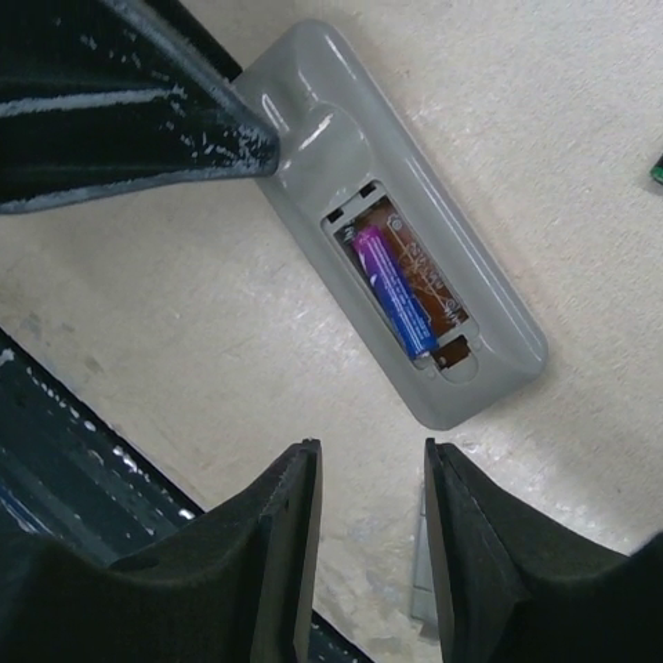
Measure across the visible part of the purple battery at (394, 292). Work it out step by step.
Actual size: about 4.3 cm
Edge pixels: (361, 230), (426, 353)
Size in pixels = sqrt((426 - 361)^2 + (353 - 230)^2) = 139 px
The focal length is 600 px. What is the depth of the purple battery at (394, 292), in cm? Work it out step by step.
Distance = focal length * actual size / size in pixels = 600 * 4.3 / 139 = 18.6 cm
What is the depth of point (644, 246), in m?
0.181
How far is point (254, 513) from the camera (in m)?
0.094
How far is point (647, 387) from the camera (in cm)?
18.7
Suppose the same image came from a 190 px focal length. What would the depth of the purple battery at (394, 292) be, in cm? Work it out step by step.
Distance = focal length * actual size / size in pixels = 190 * 4.3 / 139 = 5.9 cm
